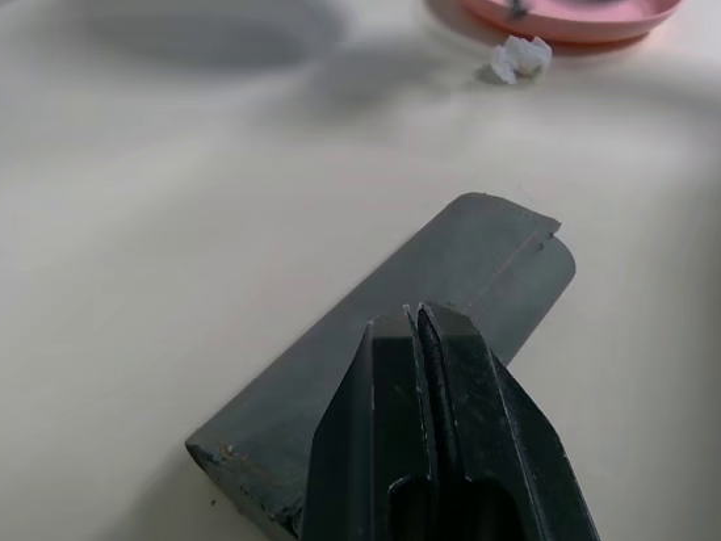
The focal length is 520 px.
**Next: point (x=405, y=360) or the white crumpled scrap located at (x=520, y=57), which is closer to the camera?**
Going with point (x=405, y=360).

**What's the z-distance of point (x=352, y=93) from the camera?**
I'd say 33.1 centimetres.

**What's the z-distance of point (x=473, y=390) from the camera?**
The camera is 6.7 centimetres from point (x=473, y=390).

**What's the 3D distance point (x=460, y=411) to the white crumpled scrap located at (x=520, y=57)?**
33.8 centimetres or so.

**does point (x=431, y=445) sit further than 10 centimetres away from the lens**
No.

